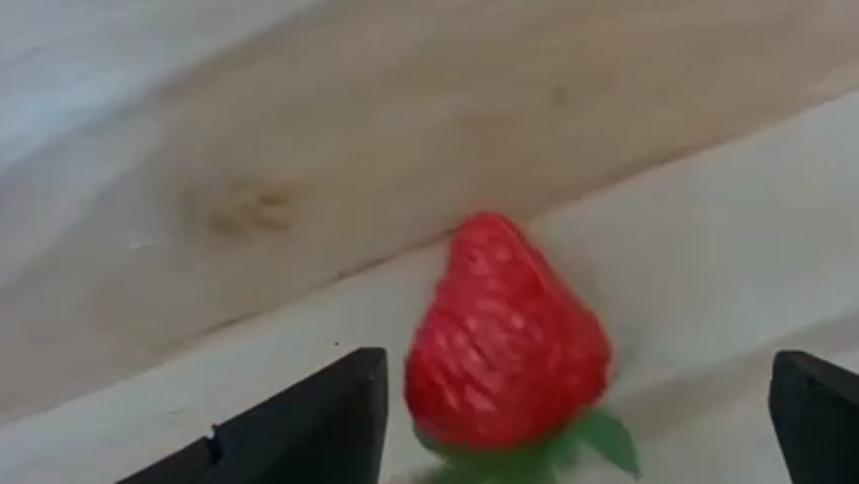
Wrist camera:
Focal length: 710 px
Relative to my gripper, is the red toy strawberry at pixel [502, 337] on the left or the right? Should be left.
